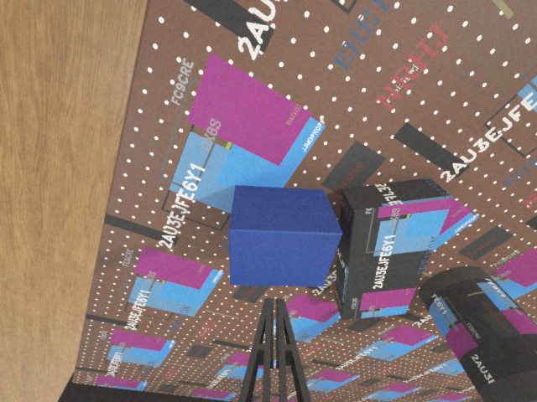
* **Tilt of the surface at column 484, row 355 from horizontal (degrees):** 90°
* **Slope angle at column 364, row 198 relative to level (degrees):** 90°
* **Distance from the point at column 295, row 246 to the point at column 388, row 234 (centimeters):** 7.4 centimeters
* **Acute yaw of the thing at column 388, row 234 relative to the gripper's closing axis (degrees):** 84°
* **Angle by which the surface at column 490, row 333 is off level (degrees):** 90°
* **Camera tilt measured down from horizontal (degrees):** 54°
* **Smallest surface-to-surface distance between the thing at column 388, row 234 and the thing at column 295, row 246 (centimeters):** 1.3 centimeters
